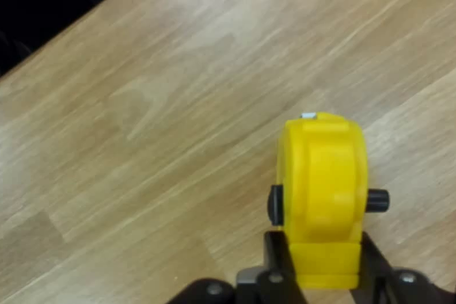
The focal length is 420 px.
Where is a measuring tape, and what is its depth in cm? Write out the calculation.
Pixel: (329, 184)
Edges: (313, 289), (343, 117)
Size in pixels = √((343 − 313)² + (289 − 117)²) = 175 px
Physical size ≈ 6.3 cm
Distance = focal length × physical size ÷ size in pixels = 420 × 6.3 ÷ 175 = 15.1 cm
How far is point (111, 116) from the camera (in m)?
0.208
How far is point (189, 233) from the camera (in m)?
0.209
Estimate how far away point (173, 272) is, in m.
0.211
